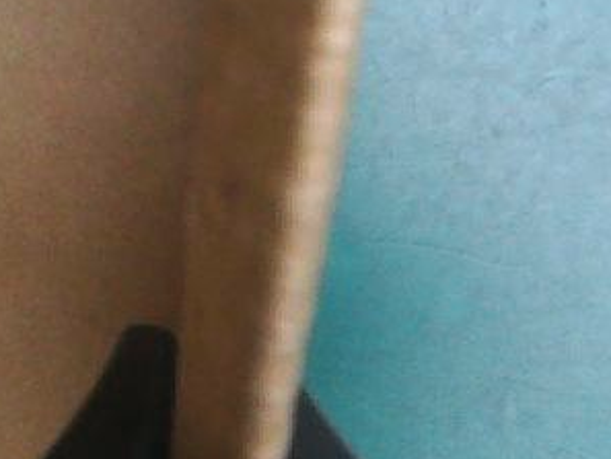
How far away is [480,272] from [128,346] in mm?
91

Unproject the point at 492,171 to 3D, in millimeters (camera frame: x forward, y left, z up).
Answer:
(184, -33, 10)

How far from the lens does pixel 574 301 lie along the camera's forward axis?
0.19 m

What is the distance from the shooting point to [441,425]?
0.19m

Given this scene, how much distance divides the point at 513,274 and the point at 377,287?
0.02 metres

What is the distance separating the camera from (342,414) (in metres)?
0.19

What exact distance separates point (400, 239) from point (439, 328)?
0.057 feet

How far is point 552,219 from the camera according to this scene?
185mm

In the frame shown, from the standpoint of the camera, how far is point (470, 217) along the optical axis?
18.5 centimetres

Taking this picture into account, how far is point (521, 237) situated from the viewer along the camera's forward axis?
0.609 ft

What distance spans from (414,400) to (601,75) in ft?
0.22

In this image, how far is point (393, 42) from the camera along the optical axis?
0.587 feet

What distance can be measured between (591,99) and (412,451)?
0.229 ft

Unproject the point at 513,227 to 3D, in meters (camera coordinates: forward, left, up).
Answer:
(0.185, -0.036, 0.001)

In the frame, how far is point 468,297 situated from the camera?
187 mm

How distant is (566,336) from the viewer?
0.618ft

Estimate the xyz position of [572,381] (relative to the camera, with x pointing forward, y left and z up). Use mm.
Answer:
(190, -46, -26)
